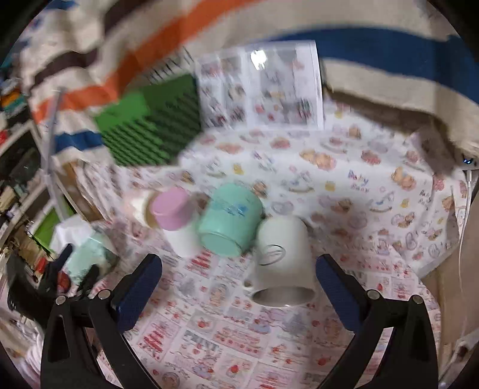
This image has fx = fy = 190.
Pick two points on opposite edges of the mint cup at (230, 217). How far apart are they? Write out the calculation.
Actual size ≈ 12.1 cm
Edges: (216, 254), (244, 185)
Size in the image = √((244 - 216)² + (254 - 185)²) = 74 px
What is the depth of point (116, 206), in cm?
52.3
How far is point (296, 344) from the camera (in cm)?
17.8
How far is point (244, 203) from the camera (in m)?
0.276
